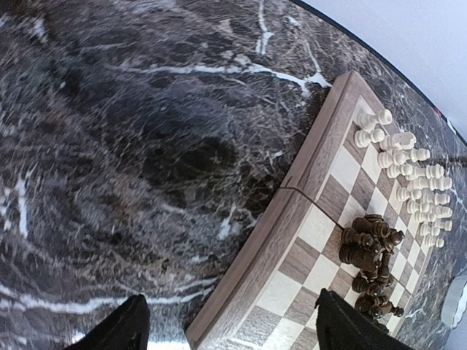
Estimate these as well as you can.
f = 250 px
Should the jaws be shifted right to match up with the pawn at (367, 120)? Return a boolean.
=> True
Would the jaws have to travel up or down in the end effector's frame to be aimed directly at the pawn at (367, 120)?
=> Up.
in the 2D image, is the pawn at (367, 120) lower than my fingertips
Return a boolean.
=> False.
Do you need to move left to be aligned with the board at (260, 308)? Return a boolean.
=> False
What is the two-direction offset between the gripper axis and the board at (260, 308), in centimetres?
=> 2.1 centimetres to the right, 6.9 centimetres down.
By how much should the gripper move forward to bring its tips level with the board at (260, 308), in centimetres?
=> About 5.0 centimetres.
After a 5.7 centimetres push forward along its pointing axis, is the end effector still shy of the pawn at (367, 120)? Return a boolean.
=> True
